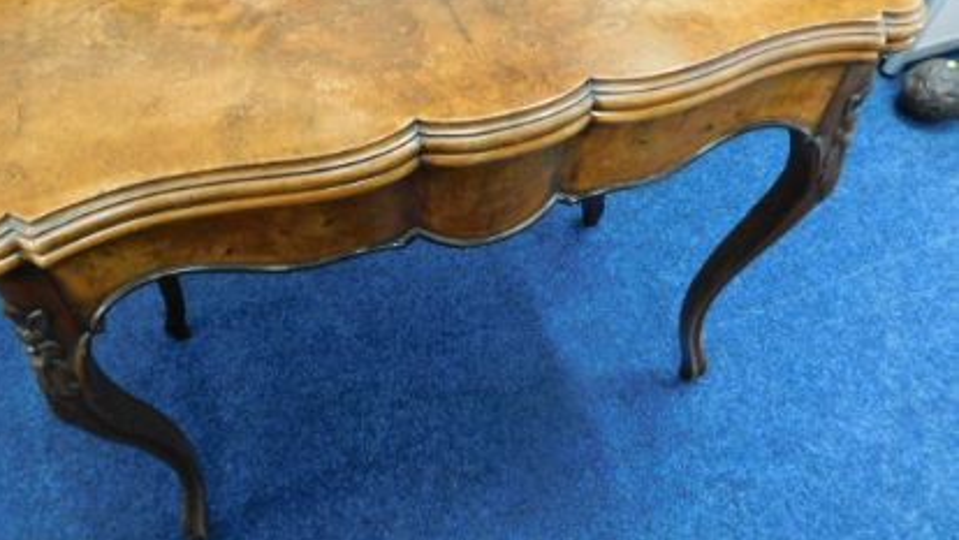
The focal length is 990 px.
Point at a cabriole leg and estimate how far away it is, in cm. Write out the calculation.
Location: (774, 212)
Edges: (682, 376), (869, 68)
Apparent size = √((869 − 682)² + (376 − 68)²) = 360 px
True size ≈ 38.8 cm
Distance = focal length × true size / apparent size = 990 × 38.8 / 360 = 106.7 cm
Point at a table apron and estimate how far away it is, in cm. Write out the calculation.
Location: (443, 195)
Edges: (61, 286), (860, 70)
Apparent size = √((860 − 61)² + (286 − 70)²) = 828 px
True size ≈ 72.6 cm
Distance = focal length × true size / apparent size = 990 × 72.6 / 828 = 86.8 cm
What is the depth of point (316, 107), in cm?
81.2
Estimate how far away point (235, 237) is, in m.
0.823
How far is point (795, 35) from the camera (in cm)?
86.1
